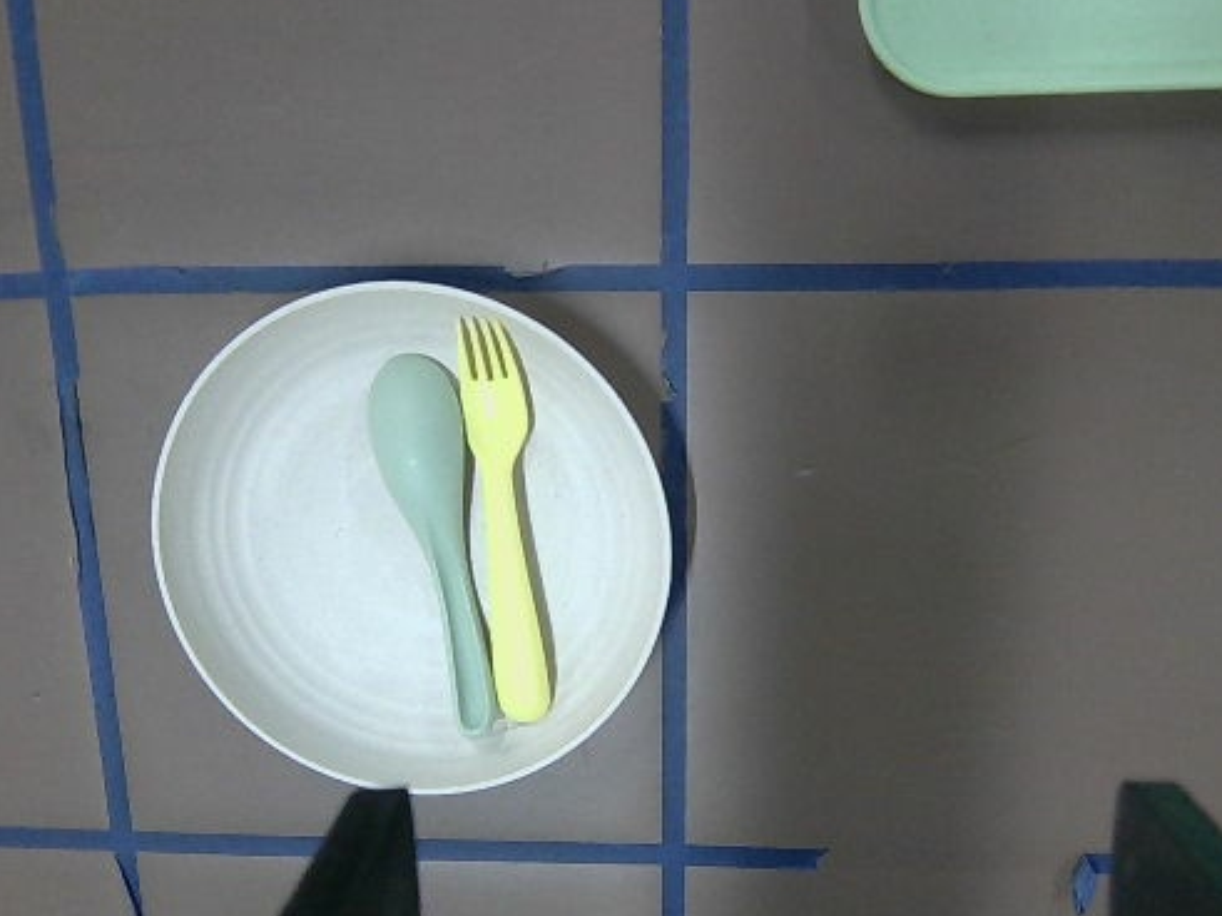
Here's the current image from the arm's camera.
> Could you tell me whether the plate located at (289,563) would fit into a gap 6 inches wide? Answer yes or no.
no
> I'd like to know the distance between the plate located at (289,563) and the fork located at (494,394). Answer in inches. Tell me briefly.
Just about 4.4 inches.
